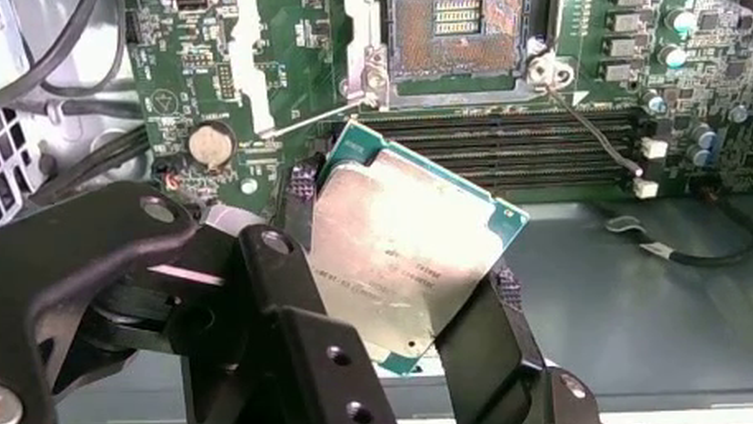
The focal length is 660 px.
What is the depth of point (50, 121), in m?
0.323
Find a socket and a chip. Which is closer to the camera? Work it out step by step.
Socket: at (463, 22), depth ≈ 27.2 cm
Chip: at (402, 259), depth ≈ 15.0 cm
Compare the depths: 15.0 < 27.2
Closer: chip
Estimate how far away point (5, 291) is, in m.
0.079
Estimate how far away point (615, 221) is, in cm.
30.7
